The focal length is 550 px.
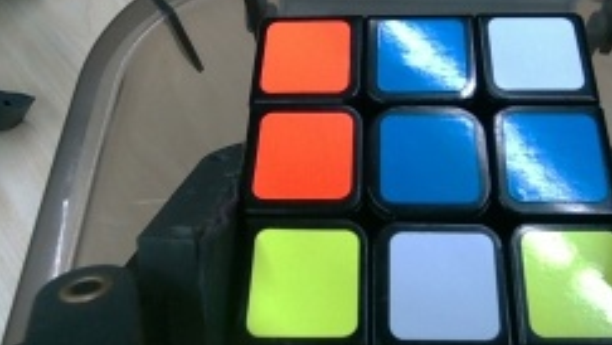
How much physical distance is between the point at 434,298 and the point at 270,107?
0.037m

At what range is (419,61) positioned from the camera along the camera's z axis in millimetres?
85

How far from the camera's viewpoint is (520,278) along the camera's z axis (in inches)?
2.80

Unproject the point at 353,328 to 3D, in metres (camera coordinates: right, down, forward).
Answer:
(0.006, 0.020, 0.071)

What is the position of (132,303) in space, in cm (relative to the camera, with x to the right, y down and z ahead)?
(-1.9, 1.4, 6.4)

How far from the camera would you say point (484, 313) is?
0.069 m

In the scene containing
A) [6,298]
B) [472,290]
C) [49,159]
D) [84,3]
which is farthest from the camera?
[84,3]

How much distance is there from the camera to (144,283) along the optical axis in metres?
0.070

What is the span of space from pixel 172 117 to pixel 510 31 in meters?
0.097

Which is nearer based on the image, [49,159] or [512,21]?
[512,21]

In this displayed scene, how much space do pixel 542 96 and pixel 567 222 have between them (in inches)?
0.78

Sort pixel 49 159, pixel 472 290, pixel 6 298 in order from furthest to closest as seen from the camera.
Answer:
pixel 49 159 > pixel 6 298 > pixel 472 290

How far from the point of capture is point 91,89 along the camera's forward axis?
12.4 centimetres

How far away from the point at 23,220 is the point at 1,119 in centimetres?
4.6

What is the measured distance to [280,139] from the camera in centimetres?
8.2

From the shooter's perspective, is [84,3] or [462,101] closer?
[462,101]

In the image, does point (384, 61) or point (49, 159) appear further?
point (49, 159)

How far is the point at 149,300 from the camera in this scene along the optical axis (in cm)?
7.0

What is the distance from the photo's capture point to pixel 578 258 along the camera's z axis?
2.81 inches

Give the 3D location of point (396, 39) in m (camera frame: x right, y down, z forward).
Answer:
(0.015, -0.022, 0.087)

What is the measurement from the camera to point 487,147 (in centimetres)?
7.9

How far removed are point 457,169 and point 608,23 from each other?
0.278 ft
